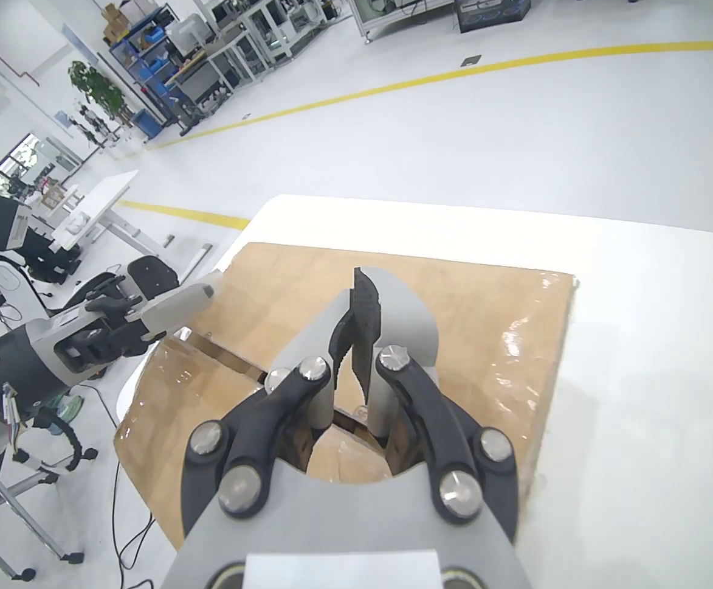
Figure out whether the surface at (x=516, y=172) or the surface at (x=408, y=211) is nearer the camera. the surface at (x=408, y=211)
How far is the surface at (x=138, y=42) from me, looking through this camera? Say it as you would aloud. four hundred twenty-four centimetres
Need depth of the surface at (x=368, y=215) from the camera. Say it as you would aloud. fifty-two centimetres
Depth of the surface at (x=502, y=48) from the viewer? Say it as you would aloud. one hundred seventy-six centimetres
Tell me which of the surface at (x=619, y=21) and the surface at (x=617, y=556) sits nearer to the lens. the surface at (x=617, y=556)
